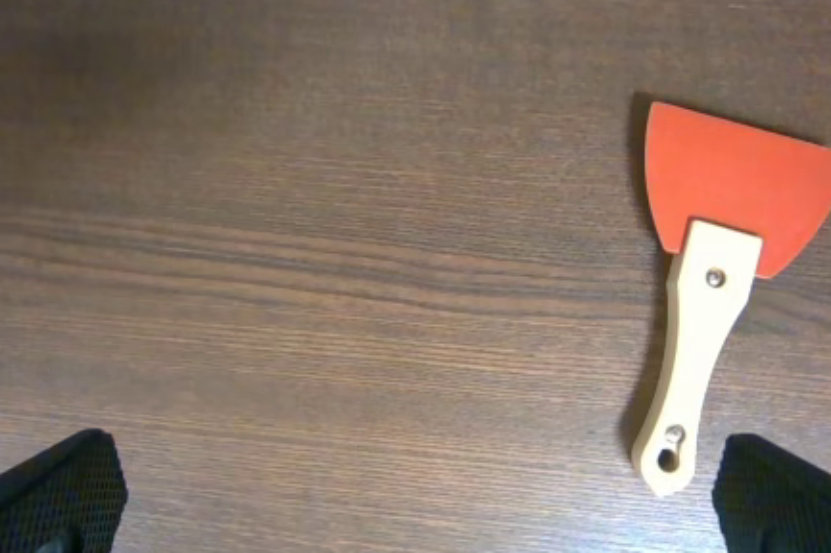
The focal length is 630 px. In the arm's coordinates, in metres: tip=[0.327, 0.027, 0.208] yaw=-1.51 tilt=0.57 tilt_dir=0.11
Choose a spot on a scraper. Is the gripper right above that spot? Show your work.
Scraper: pixel (745, 185)
Going straight down, the gripper lands at: (428, 365)
Gap right in the picture: about 0.156 m
Gap up in the picture: about 0.088 m
Picture right, in the arm's axes = (cos(yaw), sin(yaw)) = (cos(-1.51), sin(-1.51)) = (0.061, -0.998)
Picture up, in the arm's axes = (-sin(yaw), cos(yaw)) = (0.998, 0.061)
Move = gap right * picture right + gap up * picture up = 0.156 * (0.061, -0.998) + 0.088 * (0.998, 0.061) = (0.097, -0.150) m
New position = tip + move = (0.327, 0.027) + (0.097, -0.150) = (0.424, -0.123) m
Length of the move = sqrt(0.097^2 + (-0.150)^2) = 0.179 m
Lined up (within 0.02 m)? 0.179 >= 0.02, so no
